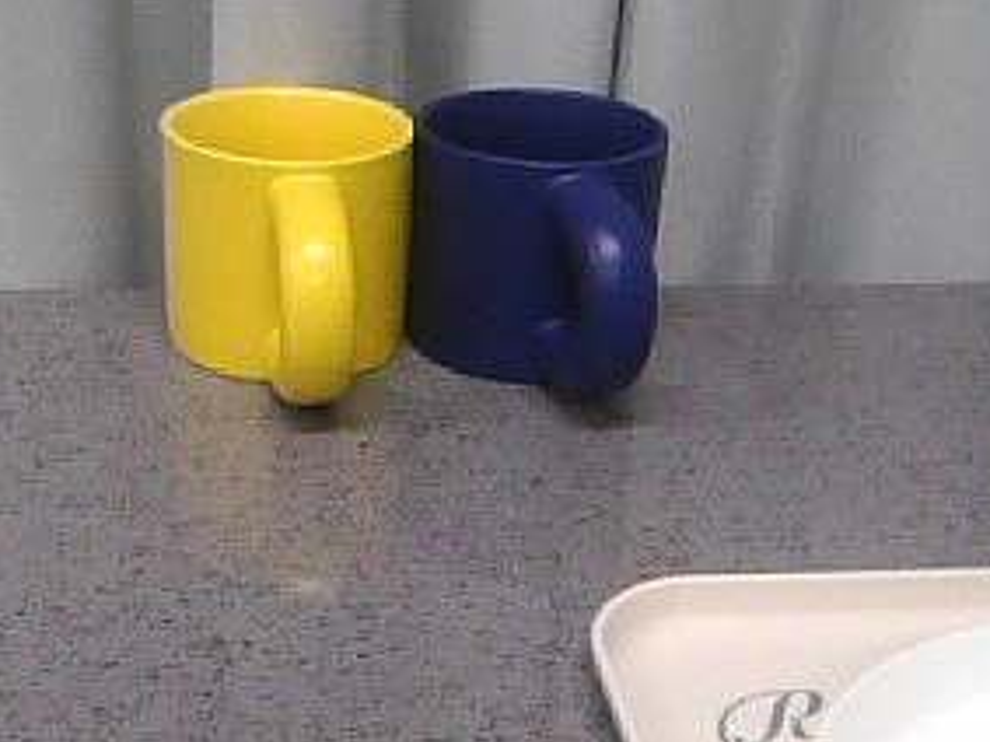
1. Is it true that the yellow mug is anywhere but the right half of the image?
yes
2. If the two vertical halves of the frame changed places, would the yellow mug be found to the left of the centre line?
no
